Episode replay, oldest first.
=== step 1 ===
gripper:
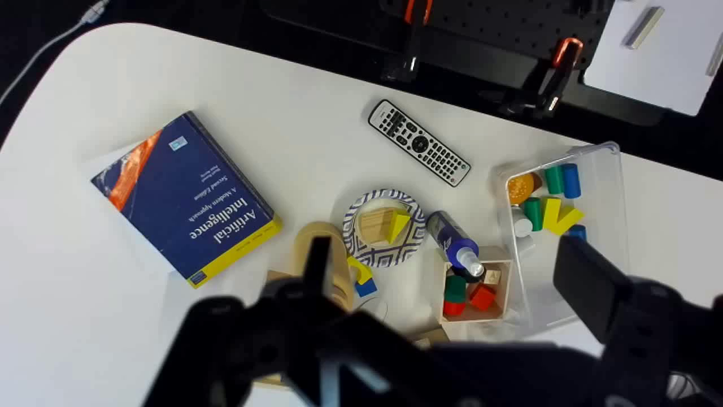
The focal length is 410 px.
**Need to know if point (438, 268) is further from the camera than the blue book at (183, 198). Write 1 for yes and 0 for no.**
1

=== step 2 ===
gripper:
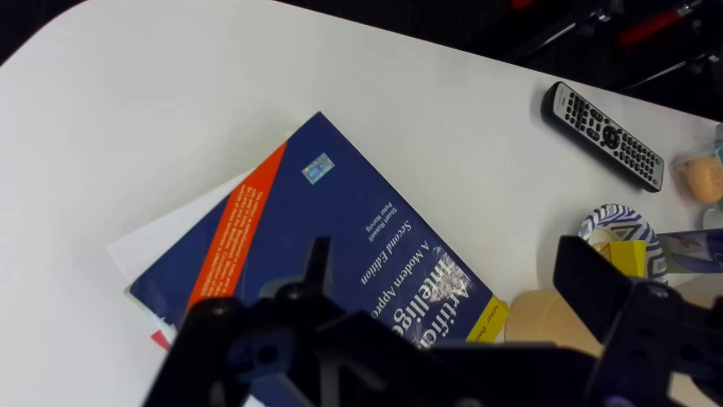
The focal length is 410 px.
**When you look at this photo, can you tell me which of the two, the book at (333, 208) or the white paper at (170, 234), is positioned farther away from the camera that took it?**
The book.

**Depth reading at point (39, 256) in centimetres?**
About 26.6 centimeters.

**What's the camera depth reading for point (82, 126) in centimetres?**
About 28.7 centimeters.

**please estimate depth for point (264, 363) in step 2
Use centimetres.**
About 11.5 centimeters.

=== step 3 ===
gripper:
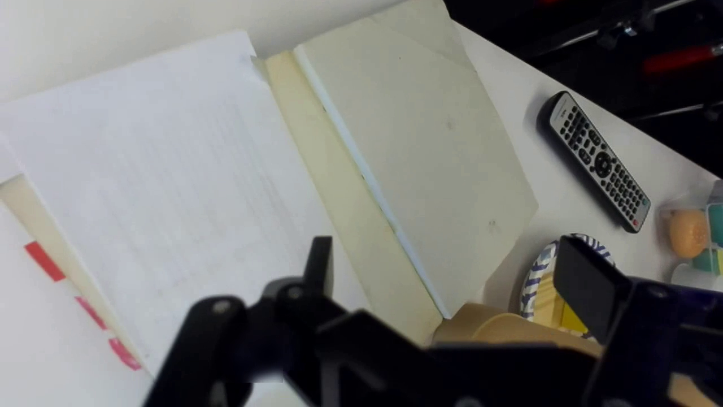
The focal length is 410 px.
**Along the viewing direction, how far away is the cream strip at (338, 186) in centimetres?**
About 29.5 centimeters.

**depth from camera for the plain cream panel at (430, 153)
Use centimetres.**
About 33.1 centimeters.

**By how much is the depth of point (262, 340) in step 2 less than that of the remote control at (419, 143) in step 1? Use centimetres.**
60.9 centimeters.

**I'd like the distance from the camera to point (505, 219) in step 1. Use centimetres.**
About 78.2 centimeters.

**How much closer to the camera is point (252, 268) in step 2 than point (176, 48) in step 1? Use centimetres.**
35.7 centimeters.

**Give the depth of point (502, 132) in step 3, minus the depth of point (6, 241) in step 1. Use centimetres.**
-31.7 centimeters.

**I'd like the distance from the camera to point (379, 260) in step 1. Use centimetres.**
About 77.2 centimeters.

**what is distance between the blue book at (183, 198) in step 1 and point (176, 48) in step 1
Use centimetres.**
About 23.3 centimeters.

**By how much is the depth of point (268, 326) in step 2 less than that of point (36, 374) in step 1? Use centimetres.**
67.1 centimeters.

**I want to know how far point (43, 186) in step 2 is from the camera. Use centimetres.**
About 27.2 centimeters.

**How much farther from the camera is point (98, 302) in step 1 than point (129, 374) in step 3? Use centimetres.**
48.1 centimeters.

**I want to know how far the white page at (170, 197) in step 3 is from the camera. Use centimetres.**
About 24.1 centimeters.

